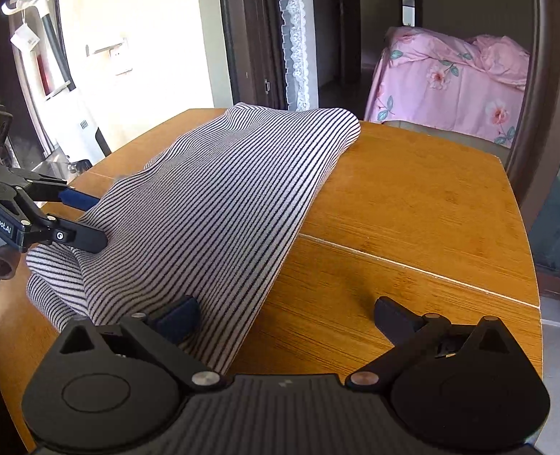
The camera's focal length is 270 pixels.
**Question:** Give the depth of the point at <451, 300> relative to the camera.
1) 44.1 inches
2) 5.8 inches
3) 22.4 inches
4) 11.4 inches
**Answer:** 2) 5.8 inches

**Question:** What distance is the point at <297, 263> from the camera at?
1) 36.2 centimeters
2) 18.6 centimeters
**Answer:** 2) 18.6 centimeters

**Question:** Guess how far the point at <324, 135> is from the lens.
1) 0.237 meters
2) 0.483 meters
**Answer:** 1) 0.237 meters

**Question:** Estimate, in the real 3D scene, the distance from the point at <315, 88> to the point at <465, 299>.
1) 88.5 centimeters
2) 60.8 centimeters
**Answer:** 1) 88.5 centimeters

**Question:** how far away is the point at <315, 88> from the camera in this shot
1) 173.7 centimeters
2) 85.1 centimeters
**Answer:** 2) 85.1 centimeters

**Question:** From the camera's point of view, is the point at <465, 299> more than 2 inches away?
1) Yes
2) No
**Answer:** 1) Yes

